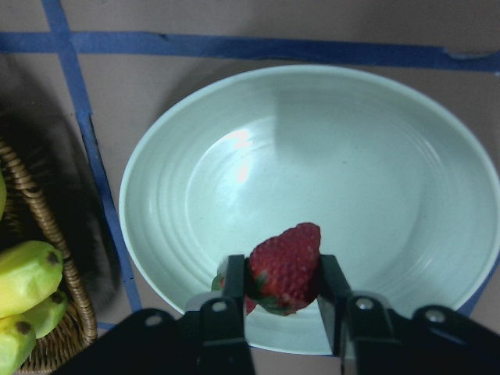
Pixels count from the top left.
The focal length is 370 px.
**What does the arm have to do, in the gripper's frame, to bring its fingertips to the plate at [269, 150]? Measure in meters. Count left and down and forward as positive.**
(0.005, -0.050, 0.038)

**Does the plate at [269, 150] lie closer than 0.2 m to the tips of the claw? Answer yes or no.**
yes

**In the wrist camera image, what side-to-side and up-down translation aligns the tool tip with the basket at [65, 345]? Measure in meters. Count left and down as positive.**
(0.158, 0.104)

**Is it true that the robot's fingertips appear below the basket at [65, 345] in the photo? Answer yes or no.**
no

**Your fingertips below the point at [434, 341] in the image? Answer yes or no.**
no

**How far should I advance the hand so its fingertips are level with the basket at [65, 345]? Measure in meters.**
0.093

